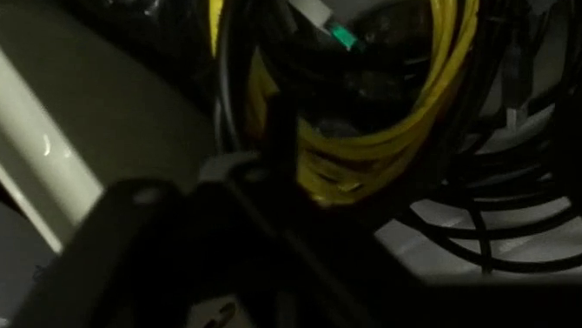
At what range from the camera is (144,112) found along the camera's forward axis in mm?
207

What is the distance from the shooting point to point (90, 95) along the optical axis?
0.19 meters

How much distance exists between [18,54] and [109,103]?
3.1 centimetres

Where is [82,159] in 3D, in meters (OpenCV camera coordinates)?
(-0.054, -0.001, 0.168)

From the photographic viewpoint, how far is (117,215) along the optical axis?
0.11 m

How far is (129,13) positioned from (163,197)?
0.372 ft

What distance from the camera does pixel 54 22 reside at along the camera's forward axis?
0.19 meters

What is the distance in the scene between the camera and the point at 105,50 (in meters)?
0.21

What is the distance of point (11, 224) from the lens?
286 mm

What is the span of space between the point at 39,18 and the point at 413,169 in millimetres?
134

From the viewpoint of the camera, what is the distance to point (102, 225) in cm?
10.8

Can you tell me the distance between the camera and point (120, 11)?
206mm

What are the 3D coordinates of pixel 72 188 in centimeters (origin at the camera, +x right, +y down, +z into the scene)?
(-5.7, 0.6, 17.1)

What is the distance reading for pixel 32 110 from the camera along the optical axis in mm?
167

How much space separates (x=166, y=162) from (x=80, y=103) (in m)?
0.03

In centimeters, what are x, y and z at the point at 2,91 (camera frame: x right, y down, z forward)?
(-7.5, -1.9, 16.8)
